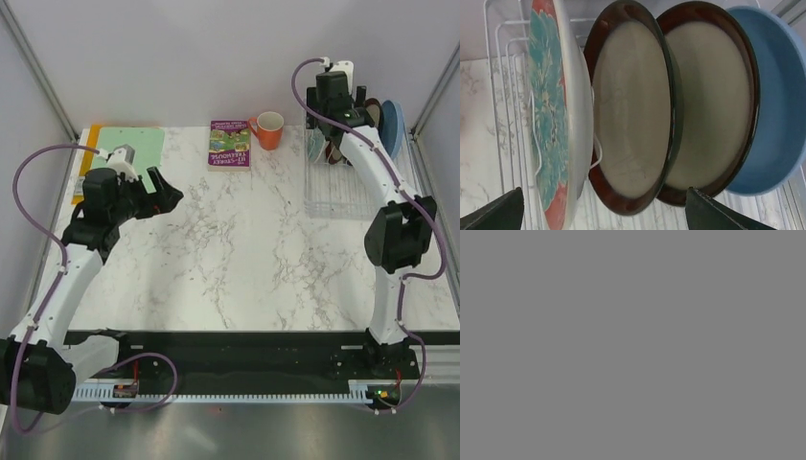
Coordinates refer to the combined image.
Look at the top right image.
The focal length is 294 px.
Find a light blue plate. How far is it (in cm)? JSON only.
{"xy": [784, 103], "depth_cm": 26.4}
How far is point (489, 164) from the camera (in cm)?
36.3
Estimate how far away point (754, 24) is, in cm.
27.4
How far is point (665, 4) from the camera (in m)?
0.357
